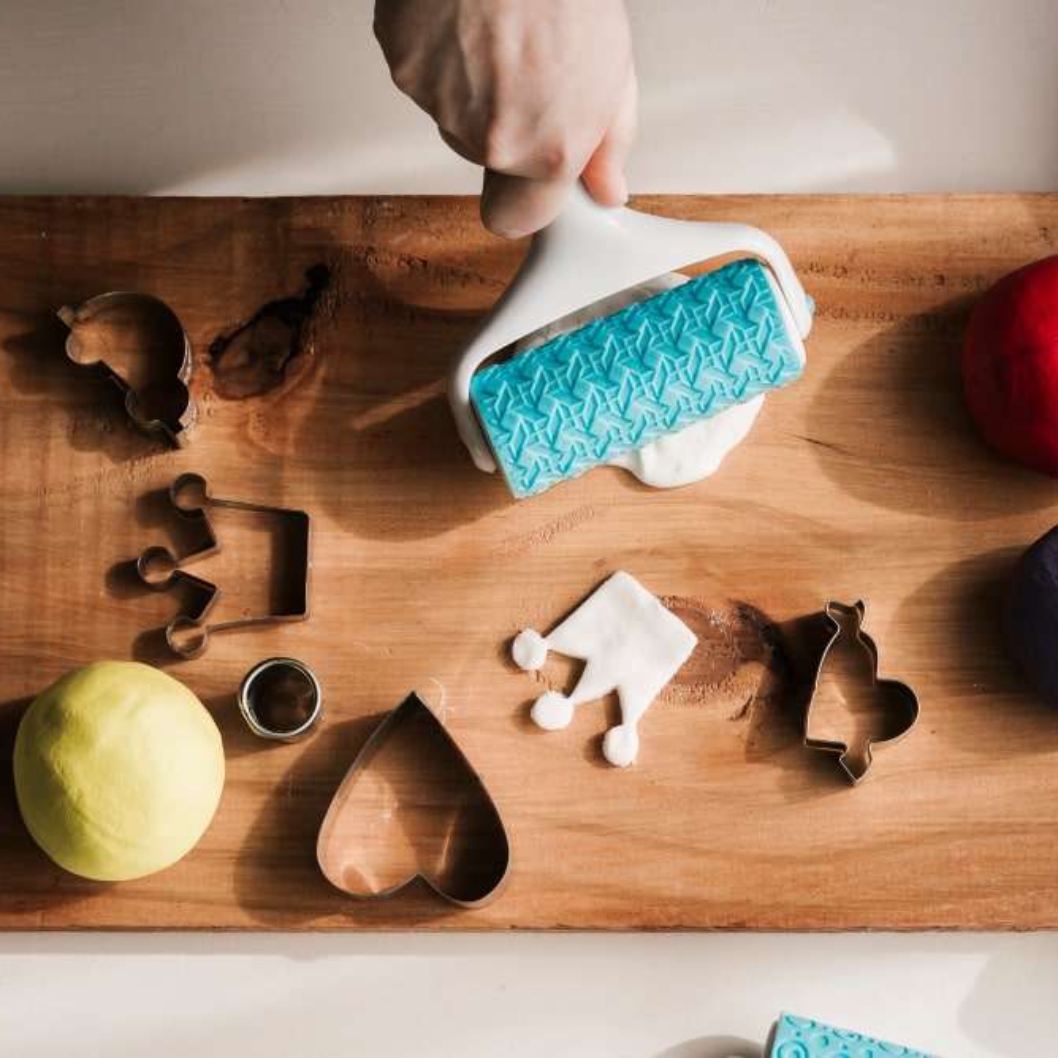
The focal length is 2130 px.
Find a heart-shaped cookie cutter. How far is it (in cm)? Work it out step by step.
Position in the image: (411, 819)
Edges: (357, 756), (483, 905)
Apparent size = √((483 − 357)² + (905 − 756)²) = 195 px
Real size ≈ 6.6 cm
Distance = focal length × real size ÷ apparent size = 2130 × 6.6 ÷ 195 = 72.1 cm
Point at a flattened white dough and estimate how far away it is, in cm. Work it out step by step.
Position in the image: (683, 444)
Edges: (588, 308), (715, 472)
Apparent size = √((715 − 588)² + (472 − 308)²) = 207 px
Real size ≈ 7.0 cm
Distance = focal length × real size ÷ apparent size = 2130 × 7.0 ÷ 207 = 72.0 cm
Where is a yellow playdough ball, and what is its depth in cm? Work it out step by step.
Position in the image: (117, 770)
Edges: (110, 881), (125, 662)
Apparent size = √((125 − 110)² + (881 − 662)²) = 220 px
Real size ≈ 6.9 cm
Distance = focal length × real size ÷ apparent size = 2130 × 6.9 ÷ 220 = 66.8 cm
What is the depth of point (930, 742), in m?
0.718
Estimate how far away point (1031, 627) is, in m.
0.698
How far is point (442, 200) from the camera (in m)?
0.730
